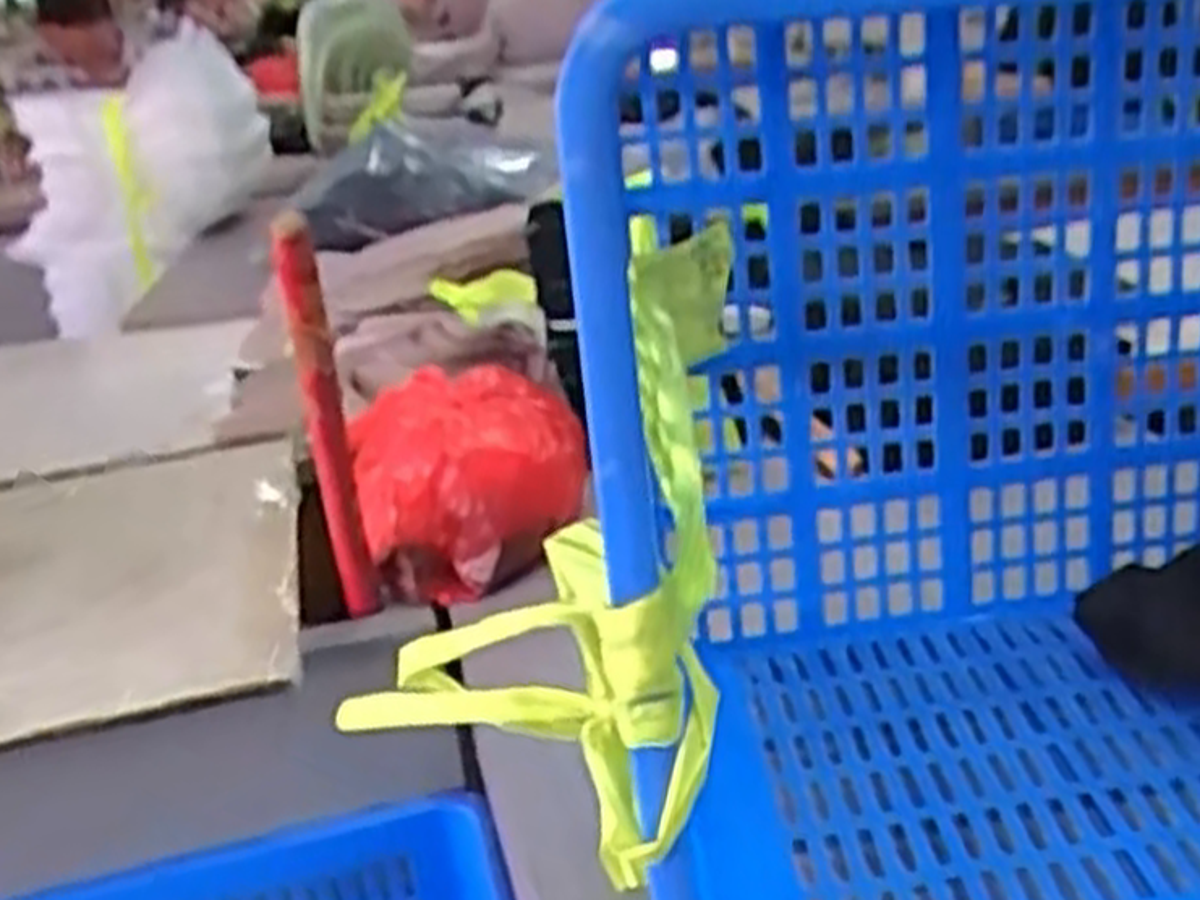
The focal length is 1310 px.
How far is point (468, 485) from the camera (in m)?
0.94
